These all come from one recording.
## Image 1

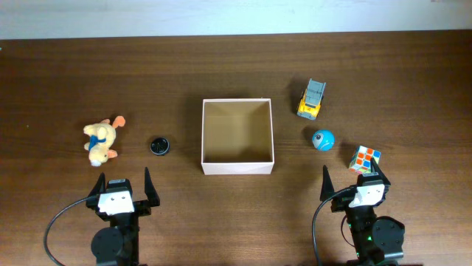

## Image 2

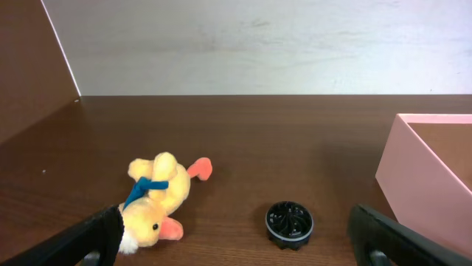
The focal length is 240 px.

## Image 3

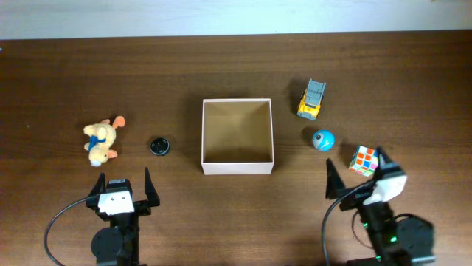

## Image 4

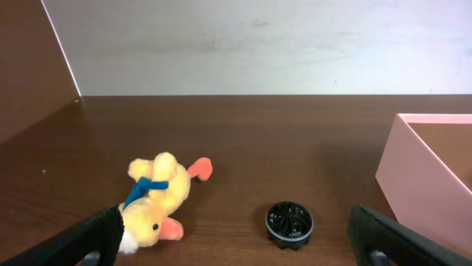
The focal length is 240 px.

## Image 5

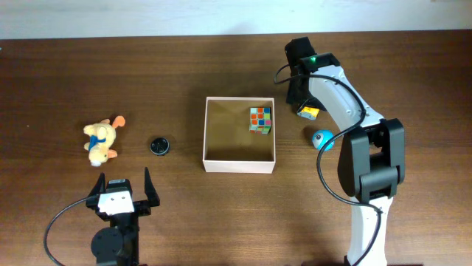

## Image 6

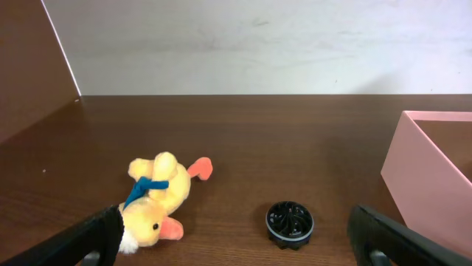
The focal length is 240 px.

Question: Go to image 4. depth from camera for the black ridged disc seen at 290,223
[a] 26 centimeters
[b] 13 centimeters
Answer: a

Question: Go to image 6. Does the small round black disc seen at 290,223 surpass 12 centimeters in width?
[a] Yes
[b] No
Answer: b

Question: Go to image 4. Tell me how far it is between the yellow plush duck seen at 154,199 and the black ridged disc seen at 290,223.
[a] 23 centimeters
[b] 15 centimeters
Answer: b

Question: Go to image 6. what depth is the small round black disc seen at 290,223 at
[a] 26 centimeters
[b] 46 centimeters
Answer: a

